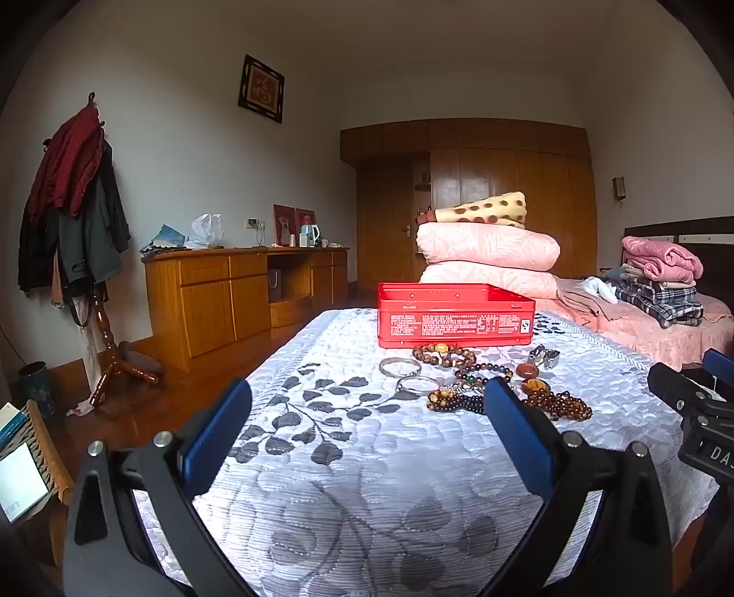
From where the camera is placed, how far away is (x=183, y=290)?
1.31 m

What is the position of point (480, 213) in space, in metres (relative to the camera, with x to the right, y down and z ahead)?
(0.504, -0.399, 1.163)

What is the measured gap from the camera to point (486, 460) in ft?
0.51

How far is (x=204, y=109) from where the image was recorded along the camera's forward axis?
1594mm

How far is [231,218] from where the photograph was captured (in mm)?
2125

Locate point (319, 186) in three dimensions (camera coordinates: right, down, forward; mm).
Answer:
(-649, -1491, 3397)

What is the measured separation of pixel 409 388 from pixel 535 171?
12.601 feet

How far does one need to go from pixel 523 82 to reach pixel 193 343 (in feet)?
15.94

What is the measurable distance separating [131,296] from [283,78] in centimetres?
278.4

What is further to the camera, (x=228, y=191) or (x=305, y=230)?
(x=305, y=230)

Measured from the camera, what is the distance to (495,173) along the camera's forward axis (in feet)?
10.32

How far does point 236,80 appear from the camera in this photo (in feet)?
5.90

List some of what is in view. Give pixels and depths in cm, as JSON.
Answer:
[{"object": "quilt", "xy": [349, 482], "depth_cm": 14.4}]

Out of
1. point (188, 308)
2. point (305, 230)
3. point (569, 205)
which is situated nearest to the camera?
point (188, 308)

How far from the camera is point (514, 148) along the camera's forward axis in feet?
9.76

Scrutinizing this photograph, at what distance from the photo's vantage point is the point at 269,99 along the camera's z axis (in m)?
2.28

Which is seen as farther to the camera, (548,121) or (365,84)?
(365,84)

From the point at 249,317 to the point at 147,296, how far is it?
29.97 inches
